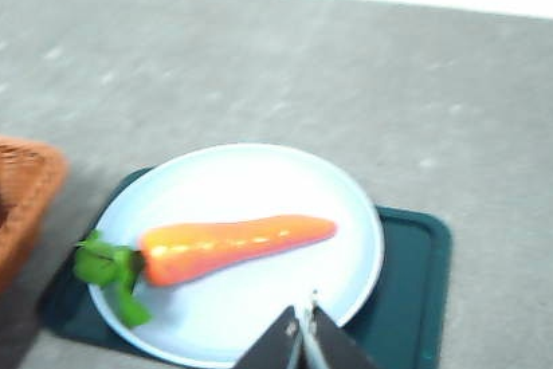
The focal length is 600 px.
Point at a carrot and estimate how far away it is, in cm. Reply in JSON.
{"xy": [181, 252], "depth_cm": 39.9}
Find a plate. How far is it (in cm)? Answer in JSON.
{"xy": [208, 320], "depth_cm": 40.1}
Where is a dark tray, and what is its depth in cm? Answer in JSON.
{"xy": [396, 326], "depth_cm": 39.7}
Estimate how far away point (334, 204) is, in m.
0.46
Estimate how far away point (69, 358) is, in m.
0.39
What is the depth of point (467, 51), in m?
0.64
